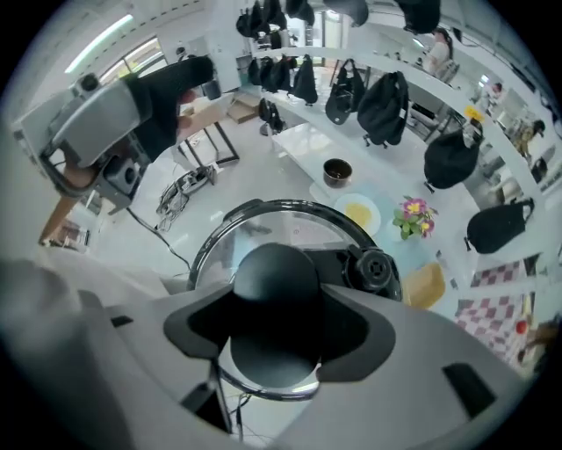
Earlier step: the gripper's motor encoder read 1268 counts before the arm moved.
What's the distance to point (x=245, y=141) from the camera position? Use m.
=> 1.69 metres
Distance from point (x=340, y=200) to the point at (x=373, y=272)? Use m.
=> 0.34 metres
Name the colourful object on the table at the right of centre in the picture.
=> Pink and yellow flowers
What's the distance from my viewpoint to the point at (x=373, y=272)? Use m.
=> 0.10 metres
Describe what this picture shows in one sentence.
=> A fisheye view from a gripper shows a white table with a dark bowl, a yellow plate and pink and yellow flowers, with black bags hanging along a rail and a robot arm at the upper left.
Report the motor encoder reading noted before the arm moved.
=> 1268 counts
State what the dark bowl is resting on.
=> The dark bowl is on the white table.
